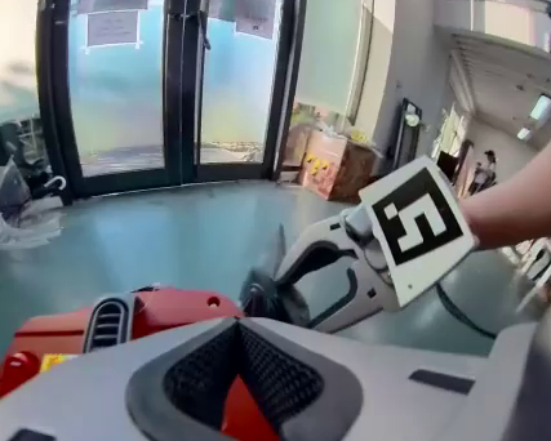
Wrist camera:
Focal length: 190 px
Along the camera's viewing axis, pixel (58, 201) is 80.2 cm out.
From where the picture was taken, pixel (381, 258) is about 16.5 cm away.
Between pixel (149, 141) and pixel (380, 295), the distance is 141.7 cm.
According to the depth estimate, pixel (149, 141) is 106.5 cm from the camera.
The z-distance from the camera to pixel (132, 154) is 104.1 cm.
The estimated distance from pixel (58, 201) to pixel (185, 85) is 115.4 cm.
